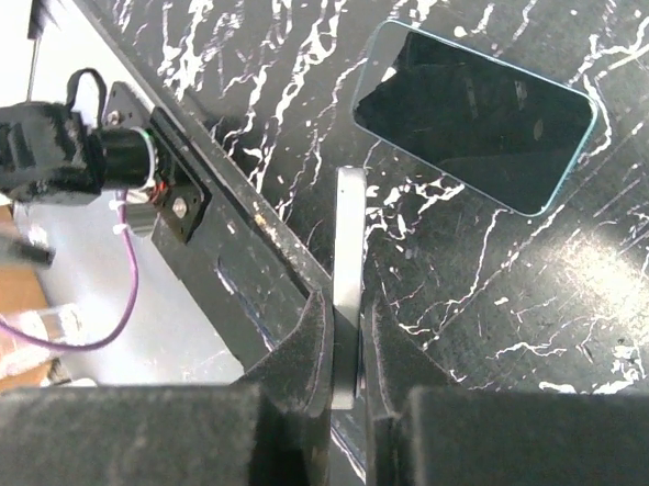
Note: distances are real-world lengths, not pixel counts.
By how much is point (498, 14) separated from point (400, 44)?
0.064 meters

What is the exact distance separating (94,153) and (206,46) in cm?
14.3

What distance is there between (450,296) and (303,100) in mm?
185

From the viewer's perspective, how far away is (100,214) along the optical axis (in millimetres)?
622

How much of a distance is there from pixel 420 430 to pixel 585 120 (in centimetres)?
25.1

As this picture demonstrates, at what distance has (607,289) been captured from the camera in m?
0.242

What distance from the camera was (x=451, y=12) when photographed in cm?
27.7

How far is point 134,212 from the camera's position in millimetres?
561

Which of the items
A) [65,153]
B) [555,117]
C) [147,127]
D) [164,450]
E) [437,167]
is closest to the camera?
[164,450]

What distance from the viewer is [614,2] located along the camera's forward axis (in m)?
0.221

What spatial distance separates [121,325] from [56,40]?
389 mm

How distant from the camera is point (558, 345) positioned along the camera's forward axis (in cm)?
26.4

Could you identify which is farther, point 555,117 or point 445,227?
point 445,227

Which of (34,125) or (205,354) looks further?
(205,354)

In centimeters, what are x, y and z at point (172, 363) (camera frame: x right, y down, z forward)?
(-17.3, 13.9, 55.8)

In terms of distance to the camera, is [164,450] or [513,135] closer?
[164,450]

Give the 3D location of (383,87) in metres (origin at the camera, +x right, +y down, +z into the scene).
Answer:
(0.040, -0.104, 0.314)

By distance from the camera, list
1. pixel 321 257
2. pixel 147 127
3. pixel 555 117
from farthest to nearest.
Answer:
pixel 147 127, pixel 321 257, pixel 555 117

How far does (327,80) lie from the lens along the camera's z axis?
1.139 ft

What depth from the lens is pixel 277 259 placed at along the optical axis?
1.382ft

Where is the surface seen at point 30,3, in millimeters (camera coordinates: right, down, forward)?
(-380, -310, 635)

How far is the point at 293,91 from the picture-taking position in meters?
0.371

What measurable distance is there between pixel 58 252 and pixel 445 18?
0.667 meters
